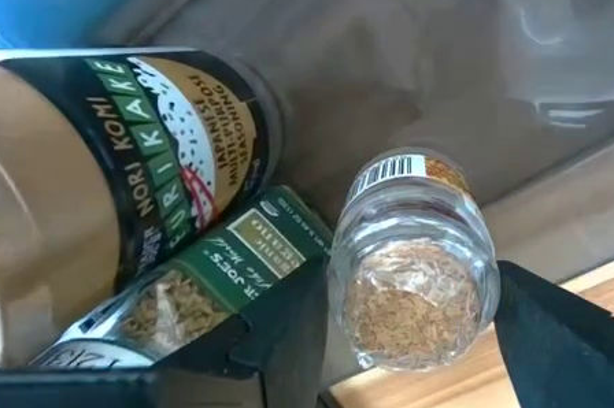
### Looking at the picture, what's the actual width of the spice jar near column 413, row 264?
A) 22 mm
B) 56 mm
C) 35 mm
C

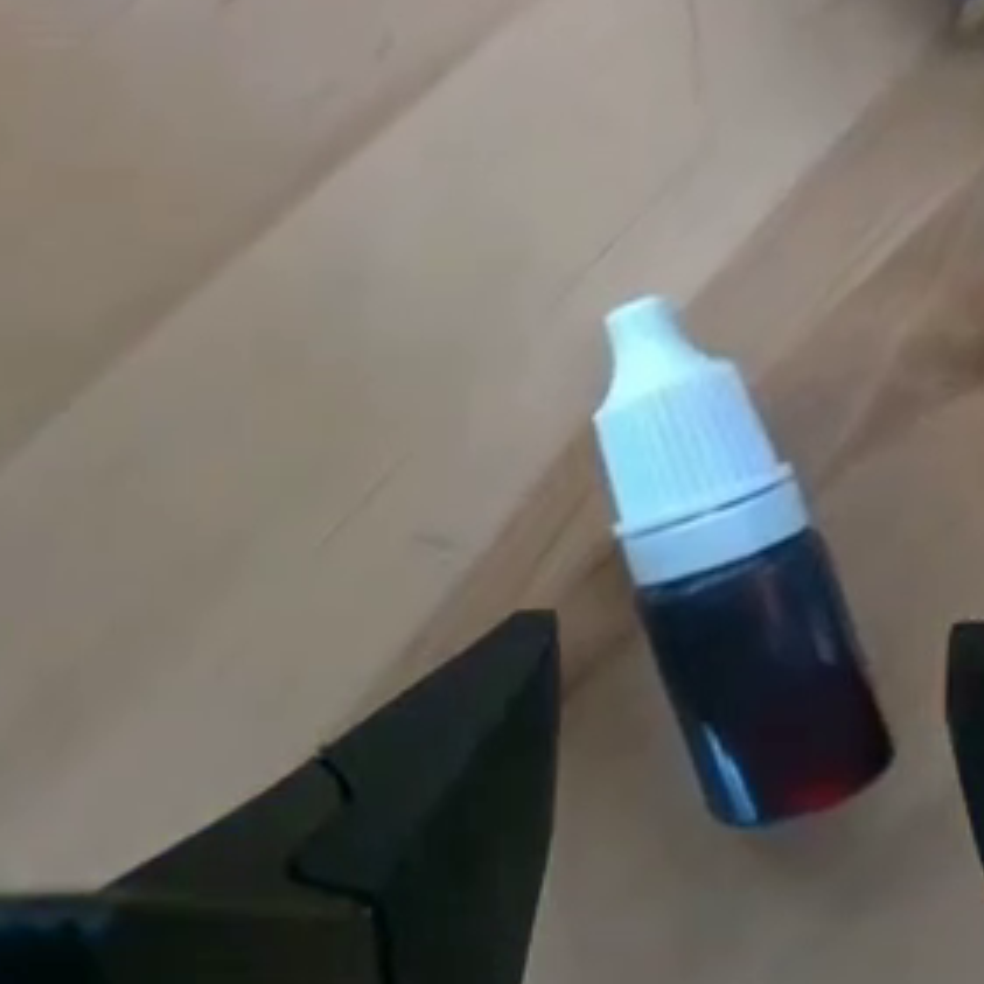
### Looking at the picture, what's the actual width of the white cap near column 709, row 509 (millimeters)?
15 mm.

